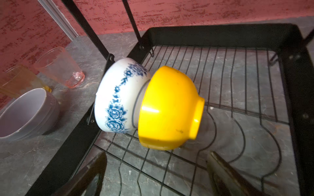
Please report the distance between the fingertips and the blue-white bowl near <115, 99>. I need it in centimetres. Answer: About 7.5 cm
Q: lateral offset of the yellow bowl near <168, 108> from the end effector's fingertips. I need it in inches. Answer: Right 0.6 in
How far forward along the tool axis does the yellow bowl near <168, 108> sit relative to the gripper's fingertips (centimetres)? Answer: About 3.2 cm
